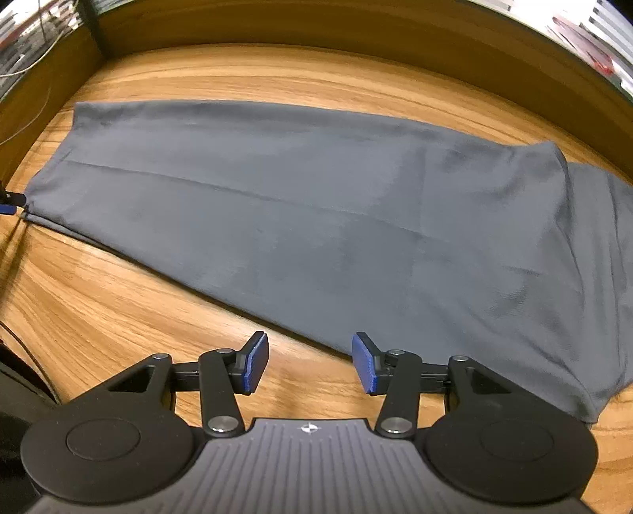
Q1. How far apart, point to point, are point <196, 336> and point <454, 332>?
[A] 20.7 cm
[B] 77.8 cm
[C] 40.2 cm
A1. A

Q2. How far apart, point to point, are point <447, 344> and point <378, 77>?
[A] 33.8 cm
[B] 8.8 cm
[C] 4.5 cm
[D] 17.2 cm
A2. A

Q3. How far apart, point to point, are point <439, 351> and point <224, 167>?
[A] 37.3 cm
[B] 18.4 cm
[C] 26.2 cm
A3. C

Q4. Is it the case that point <447, 344> lies farther from the camera than point <97, 107>?
[A] No
[B] Yes
A4. A

Q5. Which has the larger depth value, point <378, 77> or point <439, 351>?
[A] point <378, 77>
[B] point <439, 351>
A5. A

Q6. Is distance camera to point <454, 332> smaller than 40 cm?
[A] No
[B] Yes
A6. B

Q7. Tell me if point <224, 167> is beyond 10 cm from the camera.
[A] Yes
[B] No
A7. A

